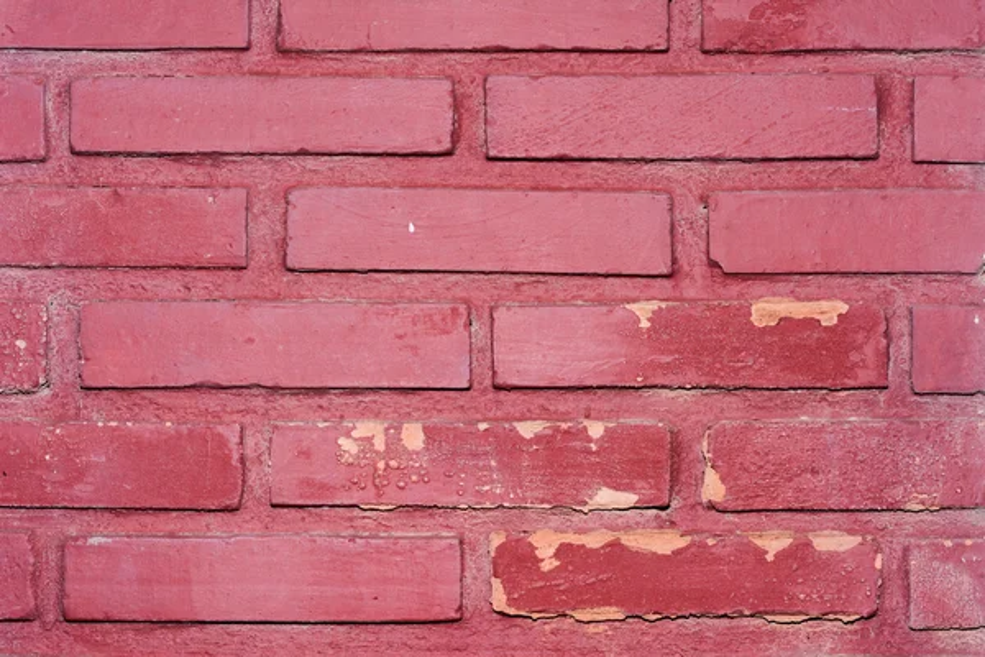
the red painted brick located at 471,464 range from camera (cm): 81
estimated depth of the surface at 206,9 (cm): 81
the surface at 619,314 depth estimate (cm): 81
